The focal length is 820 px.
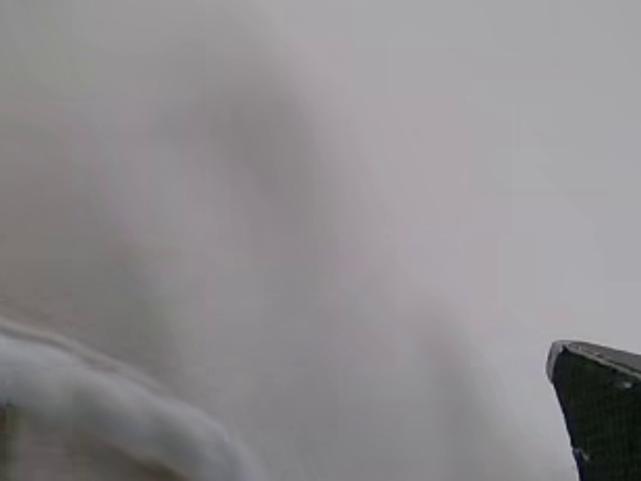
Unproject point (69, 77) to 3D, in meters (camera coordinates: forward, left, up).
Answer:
(0.121, 0.038, 0.025)

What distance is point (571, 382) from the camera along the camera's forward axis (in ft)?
0.330

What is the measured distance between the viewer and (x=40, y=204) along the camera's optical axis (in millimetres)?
111

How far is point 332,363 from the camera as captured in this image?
13.8 centimetres

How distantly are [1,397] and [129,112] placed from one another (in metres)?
0.053

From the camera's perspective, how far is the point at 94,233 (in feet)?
0.377

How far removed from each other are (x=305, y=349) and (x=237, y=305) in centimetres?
1.5

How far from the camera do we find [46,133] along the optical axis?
116 mm

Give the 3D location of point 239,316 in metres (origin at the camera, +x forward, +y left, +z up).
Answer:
(0.127, 0.013, -0.012)

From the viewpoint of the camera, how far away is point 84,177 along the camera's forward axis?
0.384ft

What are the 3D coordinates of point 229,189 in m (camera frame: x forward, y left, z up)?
(0.134, 0.015, 0.008)

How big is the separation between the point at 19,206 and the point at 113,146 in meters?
0.019

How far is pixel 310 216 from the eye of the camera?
14.3cm

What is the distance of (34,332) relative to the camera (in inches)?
4.04

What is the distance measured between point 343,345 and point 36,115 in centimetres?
6.3

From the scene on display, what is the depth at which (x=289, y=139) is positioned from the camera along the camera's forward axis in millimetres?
145
